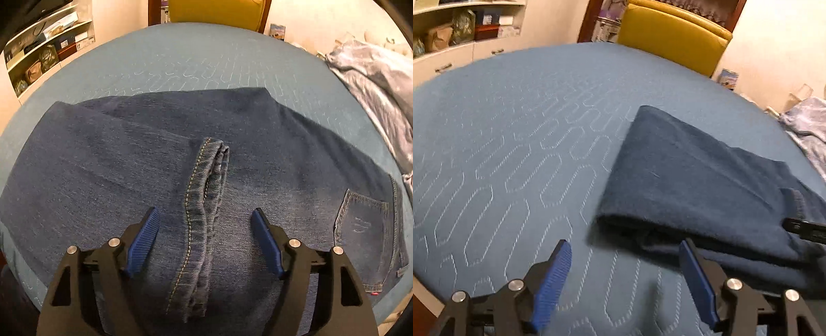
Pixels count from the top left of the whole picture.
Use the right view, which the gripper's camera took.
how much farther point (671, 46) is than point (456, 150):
51.2 inches
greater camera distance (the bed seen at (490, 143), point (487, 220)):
the bed seen at (490, 143)
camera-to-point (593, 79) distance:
17.4 inches
